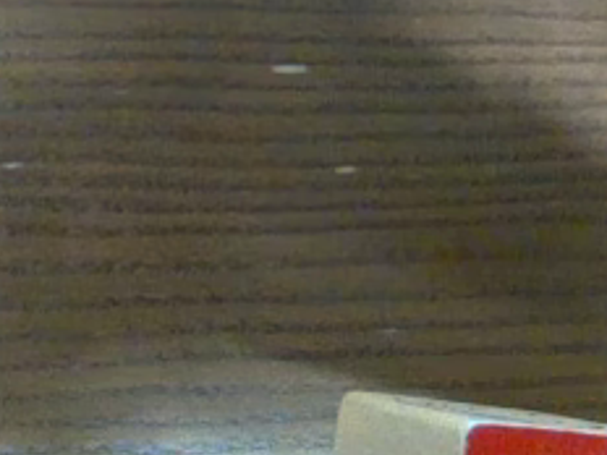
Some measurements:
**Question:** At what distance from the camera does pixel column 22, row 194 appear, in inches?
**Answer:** Somewhere near 4.9 inches.

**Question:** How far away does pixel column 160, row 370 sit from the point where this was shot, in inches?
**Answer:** About 5.1 inches from the camera.

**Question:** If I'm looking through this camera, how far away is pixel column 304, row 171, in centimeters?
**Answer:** About 13.2 centimeters from the camera.

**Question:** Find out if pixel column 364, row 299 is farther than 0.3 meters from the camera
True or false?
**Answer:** false

